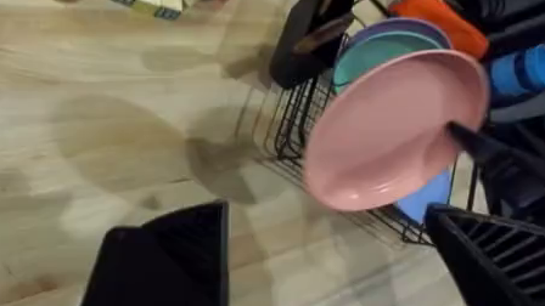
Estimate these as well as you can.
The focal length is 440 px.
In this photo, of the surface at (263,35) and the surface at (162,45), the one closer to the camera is the surface at (162,45).
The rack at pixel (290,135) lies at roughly 70 cm from the camera.
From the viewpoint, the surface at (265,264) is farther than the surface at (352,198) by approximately 19 cm.
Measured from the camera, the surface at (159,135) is 57 cm away.
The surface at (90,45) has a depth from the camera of 53 cm.
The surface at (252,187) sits 64 cm from the camera.
